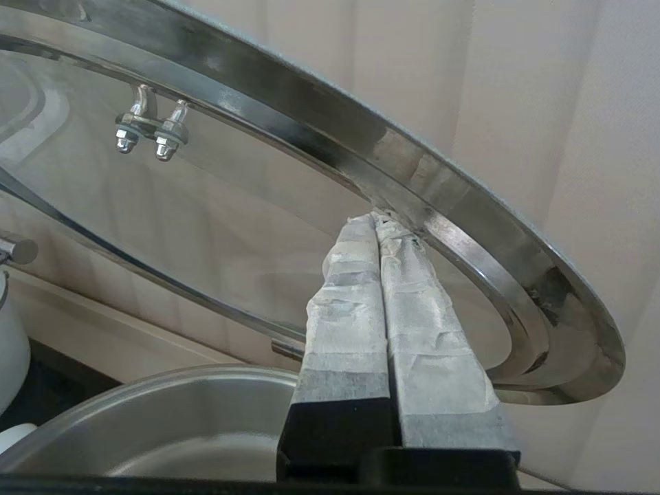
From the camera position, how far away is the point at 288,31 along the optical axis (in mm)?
326

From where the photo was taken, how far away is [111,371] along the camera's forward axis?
0.556 metres

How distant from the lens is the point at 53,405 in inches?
19.79

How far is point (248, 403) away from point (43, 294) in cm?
49.8

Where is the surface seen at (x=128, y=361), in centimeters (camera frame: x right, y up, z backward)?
(-25.8, -14.7, -57.0)

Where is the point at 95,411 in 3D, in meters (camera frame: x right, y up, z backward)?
(-0.171, -0.120, -0.324)

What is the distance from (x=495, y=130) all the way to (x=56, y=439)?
1.196 ft

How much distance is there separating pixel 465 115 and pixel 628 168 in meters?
0.103

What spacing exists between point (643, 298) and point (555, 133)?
0.413 ft

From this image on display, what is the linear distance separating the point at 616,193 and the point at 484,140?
8.7cm

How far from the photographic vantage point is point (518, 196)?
0.296 meters

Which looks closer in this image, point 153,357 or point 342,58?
point 342,58

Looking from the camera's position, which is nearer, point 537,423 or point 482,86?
point 482,86

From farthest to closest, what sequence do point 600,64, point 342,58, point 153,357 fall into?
point 153,357
point 342,58
point 600,64

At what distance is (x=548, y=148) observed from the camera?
27.5 cm

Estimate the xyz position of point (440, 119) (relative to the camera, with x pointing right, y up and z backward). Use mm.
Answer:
(76, 87, -300)

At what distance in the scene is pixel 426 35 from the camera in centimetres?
28.3

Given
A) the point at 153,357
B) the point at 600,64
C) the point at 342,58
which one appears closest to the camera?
the point at 600,64

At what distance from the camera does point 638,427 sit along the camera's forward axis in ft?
1.064

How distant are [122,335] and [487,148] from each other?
53.7 cm

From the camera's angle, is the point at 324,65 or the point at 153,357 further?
the point at 153,357

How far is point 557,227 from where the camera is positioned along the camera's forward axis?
0.958 ft

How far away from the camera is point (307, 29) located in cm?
31.9
